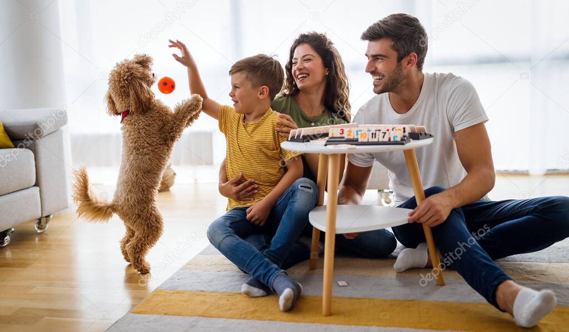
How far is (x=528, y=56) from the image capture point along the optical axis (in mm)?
3398

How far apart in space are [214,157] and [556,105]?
248 cm

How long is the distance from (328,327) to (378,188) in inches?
64.4

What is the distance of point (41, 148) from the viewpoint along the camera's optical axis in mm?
2322

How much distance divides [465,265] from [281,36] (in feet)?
8.73

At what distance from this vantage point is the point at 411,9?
3.41m

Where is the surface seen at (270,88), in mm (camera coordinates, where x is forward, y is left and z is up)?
(1704, 51, 271)

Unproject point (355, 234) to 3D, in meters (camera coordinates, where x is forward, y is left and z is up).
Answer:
(1.60, -0.23, -0.22)

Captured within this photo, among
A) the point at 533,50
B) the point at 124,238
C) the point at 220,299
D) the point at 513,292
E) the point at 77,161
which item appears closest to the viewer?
the point at 513,292

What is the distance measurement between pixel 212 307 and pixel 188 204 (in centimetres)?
163

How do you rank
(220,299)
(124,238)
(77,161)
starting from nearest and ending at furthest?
(220,299) < (124,238) < (77,161)

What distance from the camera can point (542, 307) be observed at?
3.56ft

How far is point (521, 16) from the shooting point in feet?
11.0

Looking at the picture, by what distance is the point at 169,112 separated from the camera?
5.52 ft

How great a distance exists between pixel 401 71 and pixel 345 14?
6.61 ft

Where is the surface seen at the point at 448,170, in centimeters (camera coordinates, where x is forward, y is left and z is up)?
(162, -55, -1)

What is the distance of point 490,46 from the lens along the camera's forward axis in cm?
341

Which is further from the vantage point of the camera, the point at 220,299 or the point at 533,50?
the point at 533,50

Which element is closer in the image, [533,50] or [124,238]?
[124,238]

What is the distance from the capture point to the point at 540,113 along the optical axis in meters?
3.37

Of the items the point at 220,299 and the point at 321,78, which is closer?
the point at 220,299

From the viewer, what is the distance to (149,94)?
1.63 meters

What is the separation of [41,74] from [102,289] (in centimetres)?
159
